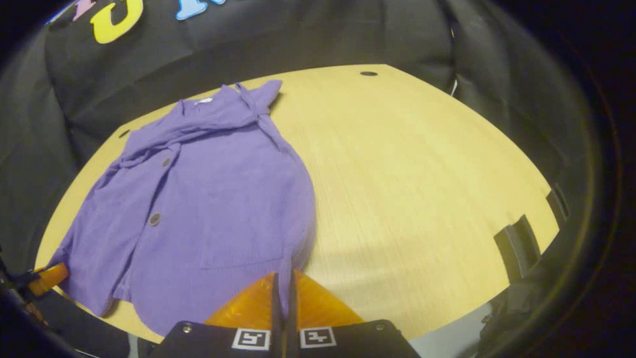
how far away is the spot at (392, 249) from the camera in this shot 6.2 in
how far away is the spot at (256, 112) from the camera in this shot 11.8 in
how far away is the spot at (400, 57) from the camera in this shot 21.9 in
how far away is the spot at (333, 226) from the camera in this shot 7.1 in
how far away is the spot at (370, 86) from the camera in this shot 16.5 in
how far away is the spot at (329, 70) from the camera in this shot 22.0 in
